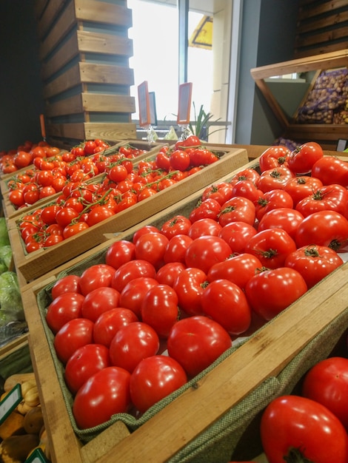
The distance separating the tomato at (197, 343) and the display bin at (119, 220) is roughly 37 cm.
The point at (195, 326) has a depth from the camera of 49 cm.
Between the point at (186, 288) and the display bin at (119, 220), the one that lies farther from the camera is the display bin at (119, 220).
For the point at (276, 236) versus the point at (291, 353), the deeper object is the point at (276, 236).
